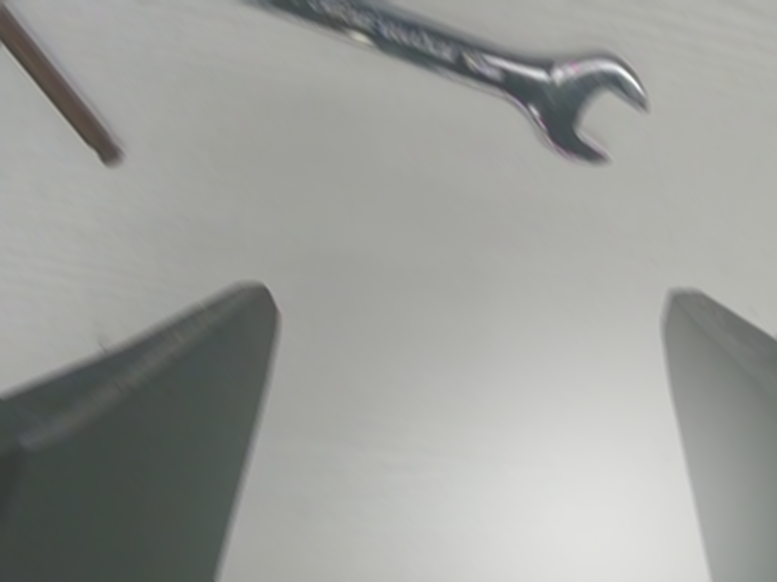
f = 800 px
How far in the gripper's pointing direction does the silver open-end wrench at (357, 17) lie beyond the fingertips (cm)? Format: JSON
{"answer_cm": 11.9}
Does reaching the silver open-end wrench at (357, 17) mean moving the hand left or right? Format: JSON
{"answer": "left"}
